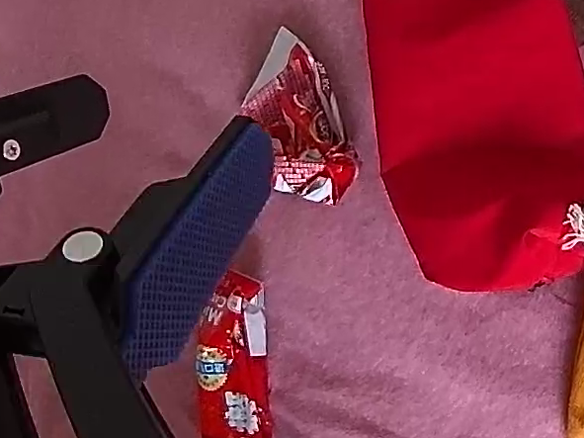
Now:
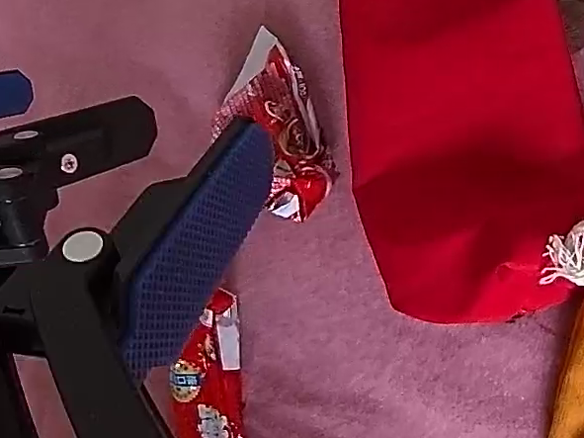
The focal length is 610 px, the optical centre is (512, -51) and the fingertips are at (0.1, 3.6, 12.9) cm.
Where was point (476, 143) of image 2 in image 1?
[495, 129]
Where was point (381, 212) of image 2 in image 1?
[410, 192]
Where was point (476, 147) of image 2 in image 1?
[495, 133]
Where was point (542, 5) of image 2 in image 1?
[552, 3]
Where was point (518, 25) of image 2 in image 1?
[529, 21]
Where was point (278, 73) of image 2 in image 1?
[301, 69]
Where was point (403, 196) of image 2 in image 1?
[429, 178]
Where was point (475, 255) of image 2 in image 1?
[502, 225]
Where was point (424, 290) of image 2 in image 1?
[456, 259]
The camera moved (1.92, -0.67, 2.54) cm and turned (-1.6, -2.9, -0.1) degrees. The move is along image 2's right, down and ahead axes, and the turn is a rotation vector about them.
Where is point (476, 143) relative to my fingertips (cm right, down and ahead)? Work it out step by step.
Same point in image 1: (495, 129)
Lens distortion: small
Without the rotation = (495, 129) rotated by (1.6, 2.9, 0.1) degrees = (526, 111)
Shift in x = 526 - 476 = 50 px
Pixels from centre = 526 - 512 = 14 px
Depth = (focal length · move right - pixels from centre · move ahead) / shift = (610 · 1.92 - 14 · 2.54) / 50 = (1171.2 - 35.56) / 50 = 1135.64 / 50 = 22.7 cm
Right of the camera ≈ -1.4 cm
Down from the camera ≈ 7.5 cm
Offset = (right, down, depth) - fingertips = (-1.4, 7.5, 22.7) - (0.1, 3.6, 12.9) = (-1.5, 3.9, 9.8) cm
Would closing now pinch that exact spot? no
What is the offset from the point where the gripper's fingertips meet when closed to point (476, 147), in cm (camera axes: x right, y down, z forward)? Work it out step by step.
Same point in image 1: (495, 133)
Lens distortion: small
Without the rotation = (495, 133) rotated by (1.6, 2.9, 0.1) degrees = (526, 115)
Shift in x = 526 - 476 = 50 px
Pixels from centre = 526 - 512 = 14 px
Depth = (focal length · move right - pixels from centre · move ahead) / shift = (610 · 1.92 - 14 · 2.54) / 50 = (1171.2 - 35.56) / 50 = 1135.64 / 50 = 22.7 cm
Right of the camera ≈ -1.4 cm
Down from the camera ≈ 7.6 cm
Offset = (right, down, depth) - fingertips = (-1.4, 7.6, 22.7) - (0.1, 3.6, 12.9) = (-1.5, 4.0, 9.8) cm
Would closing now pinch that exact spot? no
